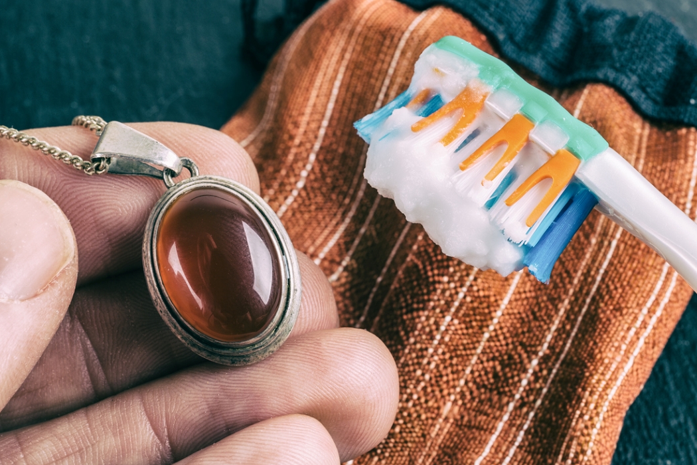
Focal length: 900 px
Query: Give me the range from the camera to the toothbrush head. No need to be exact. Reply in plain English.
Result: It's 103 mm away.
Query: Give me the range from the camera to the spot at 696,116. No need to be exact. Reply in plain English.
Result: It's 125 mm away.
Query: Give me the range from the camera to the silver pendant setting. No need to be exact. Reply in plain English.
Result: It's 104 mm away.
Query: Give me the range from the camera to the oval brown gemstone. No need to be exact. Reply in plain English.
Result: It's 104 mm away.
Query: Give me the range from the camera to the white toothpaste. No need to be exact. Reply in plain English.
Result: It's 101 mm away.
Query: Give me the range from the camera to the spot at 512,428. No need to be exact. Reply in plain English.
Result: It's 118 mm away.
